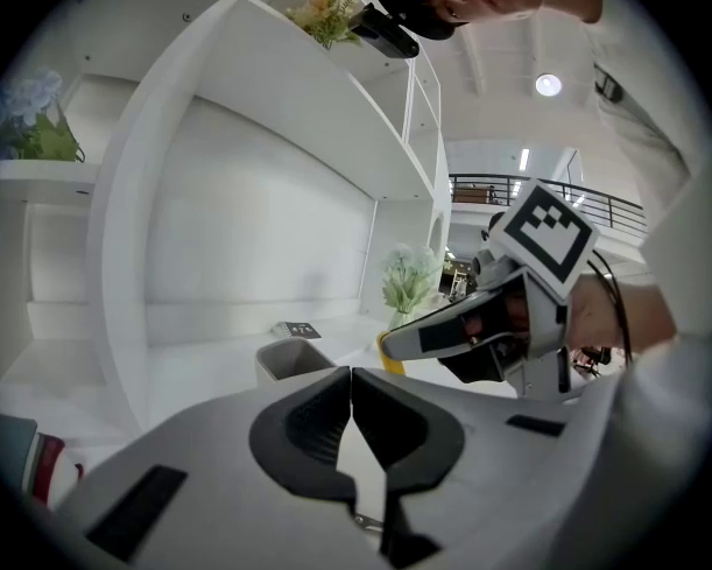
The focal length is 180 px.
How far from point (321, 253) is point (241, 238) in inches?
9.80

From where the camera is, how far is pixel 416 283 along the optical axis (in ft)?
1.286

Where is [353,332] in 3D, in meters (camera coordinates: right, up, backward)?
(-0.007, -0.146, -0.527)

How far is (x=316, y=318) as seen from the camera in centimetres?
56.3

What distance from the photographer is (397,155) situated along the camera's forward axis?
1.215ft

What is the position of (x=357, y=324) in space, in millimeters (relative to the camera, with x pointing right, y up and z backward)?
(4, -140, -612)

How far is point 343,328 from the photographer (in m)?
0.548

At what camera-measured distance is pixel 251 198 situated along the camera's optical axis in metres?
0.340

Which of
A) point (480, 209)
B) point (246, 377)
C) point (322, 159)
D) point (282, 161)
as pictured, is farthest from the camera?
point (480, 209)

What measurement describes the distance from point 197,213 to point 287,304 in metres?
0.311

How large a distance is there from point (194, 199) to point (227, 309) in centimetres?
24.3

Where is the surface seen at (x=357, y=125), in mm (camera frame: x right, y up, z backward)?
(5, 329, -287)

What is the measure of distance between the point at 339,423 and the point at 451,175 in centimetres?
530.1

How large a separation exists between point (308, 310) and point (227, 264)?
0.270 meters

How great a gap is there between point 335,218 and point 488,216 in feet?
14.049

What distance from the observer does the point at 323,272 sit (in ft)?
1.880

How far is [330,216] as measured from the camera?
543mm

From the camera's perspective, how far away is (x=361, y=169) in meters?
0.472

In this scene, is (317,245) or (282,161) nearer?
(282,161)

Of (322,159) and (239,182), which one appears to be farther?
(322,159)

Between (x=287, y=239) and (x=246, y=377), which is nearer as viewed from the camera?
(x=246, y=377)

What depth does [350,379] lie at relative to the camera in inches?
3.92

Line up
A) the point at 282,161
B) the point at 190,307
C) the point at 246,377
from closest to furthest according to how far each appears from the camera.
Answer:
the point at 246,377 < the point at 190,307 < the point at 282,161
